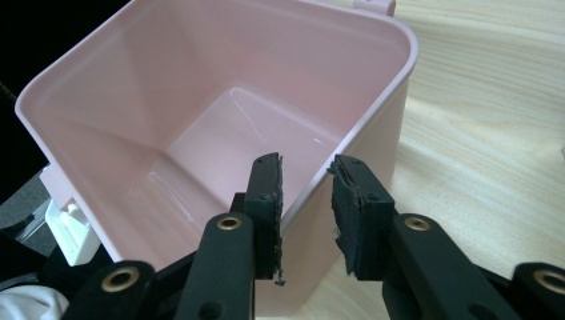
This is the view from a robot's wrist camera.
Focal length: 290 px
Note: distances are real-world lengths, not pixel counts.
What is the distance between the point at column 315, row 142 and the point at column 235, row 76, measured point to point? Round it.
11 cm.
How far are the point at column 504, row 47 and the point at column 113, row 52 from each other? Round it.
34 cm.
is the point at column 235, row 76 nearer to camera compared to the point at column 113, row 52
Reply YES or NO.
NO.
